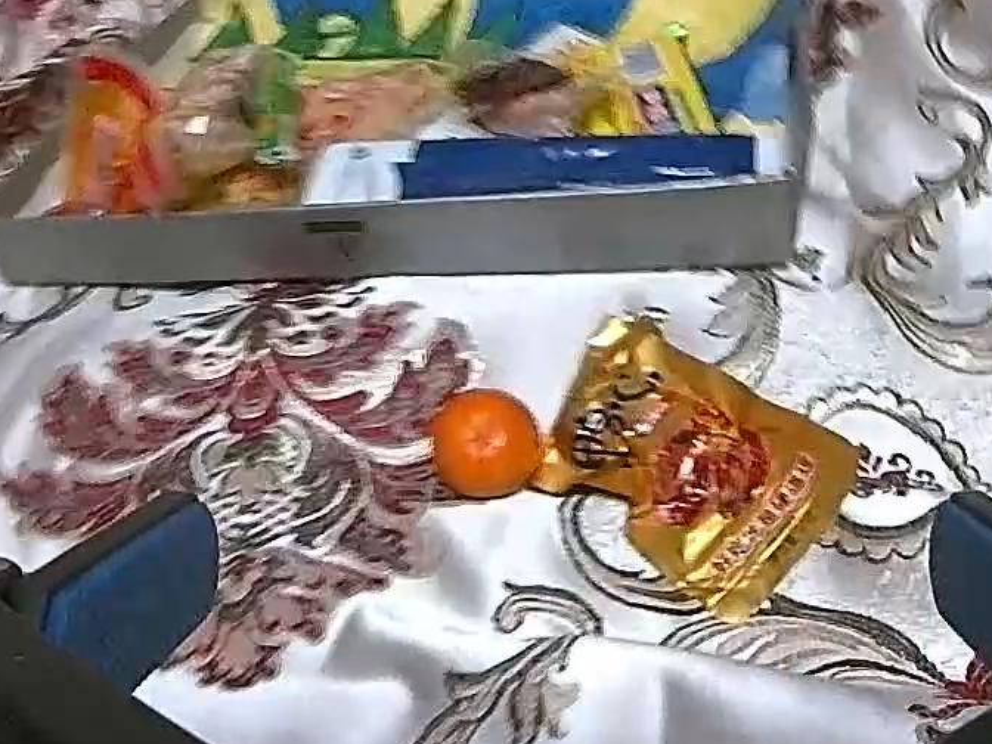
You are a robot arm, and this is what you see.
If things can only be pushed leftward in the camera's view, which of the tangerine at <483, 440> or the gold packet at <728, 486> should be pushed to widen the gap between them?
The tangerine
Would panning the wrist camera slightly left bring the gold packet at <728, 486> nearer the image centre?
No
